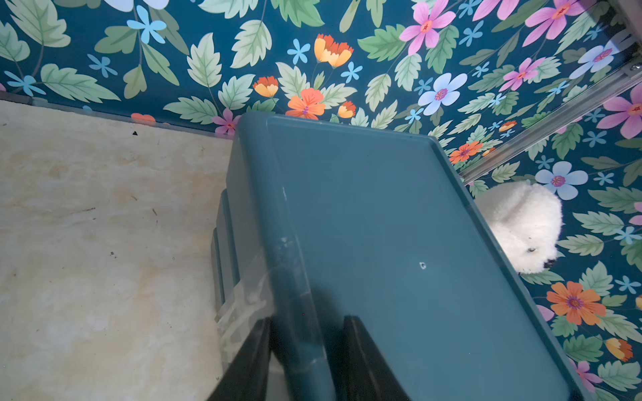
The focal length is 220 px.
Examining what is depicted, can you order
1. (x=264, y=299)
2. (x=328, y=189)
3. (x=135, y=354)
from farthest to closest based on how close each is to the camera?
(x=135, y=354)
(x=328, y=189)
(x=264, y=299)

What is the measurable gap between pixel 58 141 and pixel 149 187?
0.114 meters

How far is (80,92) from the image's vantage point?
313mm

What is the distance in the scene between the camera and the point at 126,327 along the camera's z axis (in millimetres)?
225

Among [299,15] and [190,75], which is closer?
[299,15]

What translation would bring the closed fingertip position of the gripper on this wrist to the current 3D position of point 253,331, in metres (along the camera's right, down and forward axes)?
(-0.022, -0.004, -0.009)

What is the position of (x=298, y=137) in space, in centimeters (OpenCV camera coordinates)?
(-0.8, -3.9, 14.2)

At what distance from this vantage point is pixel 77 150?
0.278 metres

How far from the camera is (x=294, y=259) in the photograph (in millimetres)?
92

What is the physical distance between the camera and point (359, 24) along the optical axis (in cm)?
30.9

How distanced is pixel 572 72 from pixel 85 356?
33.57 inches

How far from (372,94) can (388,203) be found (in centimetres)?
33.0

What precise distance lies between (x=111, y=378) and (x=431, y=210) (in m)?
0.311

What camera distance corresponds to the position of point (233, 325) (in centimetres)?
14.0

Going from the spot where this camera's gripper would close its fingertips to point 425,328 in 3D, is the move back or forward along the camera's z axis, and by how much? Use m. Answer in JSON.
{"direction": "forward", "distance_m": 0.019}

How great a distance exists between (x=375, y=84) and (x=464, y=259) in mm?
339

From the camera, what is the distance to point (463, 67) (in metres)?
0.400

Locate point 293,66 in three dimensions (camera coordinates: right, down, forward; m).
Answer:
(-0.025, -0.195, 0.343)

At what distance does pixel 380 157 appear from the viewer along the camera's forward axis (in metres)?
0.168

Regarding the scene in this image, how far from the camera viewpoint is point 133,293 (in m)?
0.239

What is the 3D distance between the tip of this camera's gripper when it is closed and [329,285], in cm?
1.9

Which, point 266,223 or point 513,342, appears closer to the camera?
point 266,223

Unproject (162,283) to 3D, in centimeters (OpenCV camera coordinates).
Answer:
(-16.6, 8.5, 25.3)

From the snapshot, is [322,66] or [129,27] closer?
[129,27]

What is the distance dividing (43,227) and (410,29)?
507 millimetres

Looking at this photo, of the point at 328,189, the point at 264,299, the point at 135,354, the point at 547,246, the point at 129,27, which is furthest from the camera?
the point at 547,246

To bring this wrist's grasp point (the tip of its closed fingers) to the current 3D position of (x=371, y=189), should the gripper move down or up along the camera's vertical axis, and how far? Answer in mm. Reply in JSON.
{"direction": "up", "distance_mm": 58}
